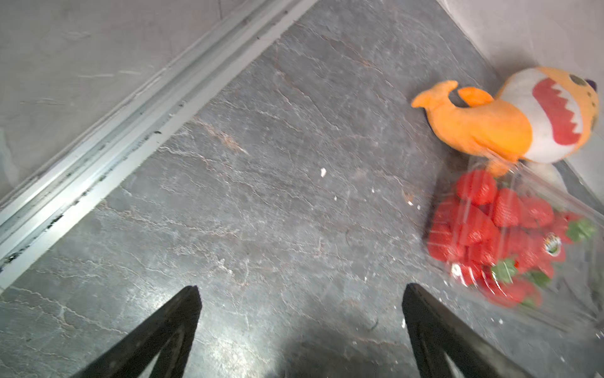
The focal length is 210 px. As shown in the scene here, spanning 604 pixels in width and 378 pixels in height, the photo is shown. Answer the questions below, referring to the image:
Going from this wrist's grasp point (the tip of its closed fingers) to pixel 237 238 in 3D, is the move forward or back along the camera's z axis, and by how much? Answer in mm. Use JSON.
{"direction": "forward", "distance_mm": 134}

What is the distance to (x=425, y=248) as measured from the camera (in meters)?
0.282

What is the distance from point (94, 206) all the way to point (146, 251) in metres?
0.065

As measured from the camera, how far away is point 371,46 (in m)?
0.298

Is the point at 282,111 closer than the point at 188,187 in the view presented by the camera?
No

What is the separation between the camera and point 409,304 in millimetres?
92

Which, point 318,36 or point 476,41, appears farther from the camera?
point 476,41

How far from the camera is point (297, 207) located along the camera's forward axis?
249mm

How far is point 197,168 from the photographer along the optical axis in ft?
0.749

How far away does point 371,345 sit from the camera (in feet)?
0.827

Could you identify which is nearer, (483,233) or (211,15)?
(483,233)

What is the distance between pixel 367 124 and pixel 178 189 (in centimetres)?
24.0

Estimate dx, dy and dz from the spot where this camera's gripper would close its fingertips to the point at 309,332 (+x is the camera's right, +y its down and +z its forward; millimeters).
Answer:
(8, 109, 142)

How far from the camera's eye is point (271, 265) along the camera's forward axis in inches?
9.25

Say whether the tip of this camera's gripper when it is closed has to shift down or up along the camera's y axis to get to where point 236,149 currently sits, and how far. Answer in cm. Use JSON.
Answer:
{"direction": "up", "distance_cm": 8.3}

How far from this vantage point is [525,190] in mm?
246

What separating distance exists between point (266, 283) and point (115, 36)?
265 millimetres

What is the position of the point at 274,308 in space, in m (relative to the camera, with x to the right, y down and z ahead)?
(-0.030, 0.131, 0.231)

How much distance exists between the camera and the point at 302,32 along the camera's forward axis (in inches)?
10.88

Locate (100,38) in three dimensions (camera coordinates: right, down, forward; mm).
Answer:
(-174, -115, 182)

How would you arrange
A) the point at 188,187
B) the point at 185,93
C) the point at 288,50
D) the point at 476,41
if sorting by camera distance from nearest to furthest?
the point at 188,187 < the point at 185,93 < the point at 288,50 < the point at 476,41

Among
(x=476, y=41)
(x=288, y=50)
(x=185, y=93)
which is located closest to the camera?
(x=185, y=93)

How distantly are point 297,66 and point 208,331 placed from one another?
29.9 centimetres

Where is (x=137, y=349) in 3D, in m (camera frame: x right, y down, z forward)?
(-0.049, 0.047, 0.063)

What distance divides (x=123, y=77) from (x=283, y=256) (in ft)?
0.817

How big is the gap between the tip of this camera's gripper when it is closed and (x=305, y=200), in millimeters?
159
